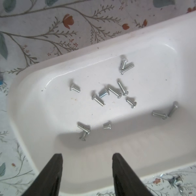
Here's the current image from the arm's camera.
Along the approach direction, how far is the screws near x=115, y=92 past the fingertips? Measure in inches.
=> The screws near x=115, y=92: 3.6 inches.
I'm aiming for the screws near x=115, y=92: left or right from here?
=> Right!
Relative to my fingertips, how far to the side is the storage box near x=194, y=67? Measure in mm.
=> That's 144 millimeters to the right.
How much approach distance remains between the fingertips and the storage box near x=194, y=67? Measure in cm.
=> The storage box near x=194, y=67: 8.9 centimeters.
